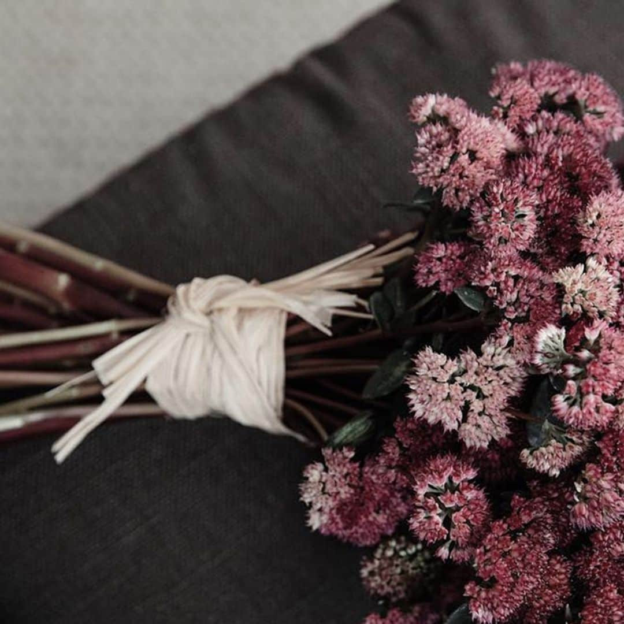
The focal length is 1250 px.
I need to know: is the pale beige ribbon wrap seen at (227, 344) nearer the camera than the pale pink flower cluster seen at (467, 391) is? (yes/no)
No.
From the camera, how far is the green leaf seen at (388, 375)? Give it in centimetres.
~58.0 cm.
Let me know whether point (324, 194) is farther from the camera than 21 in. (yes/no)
Yes.
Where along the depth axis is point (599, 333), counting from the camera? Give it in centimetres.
~49.7 cm.
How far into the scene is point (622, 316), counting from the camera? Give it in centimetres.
~50.6 cm.
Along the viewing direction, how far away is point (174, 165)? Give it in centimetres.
~75.8 cm.
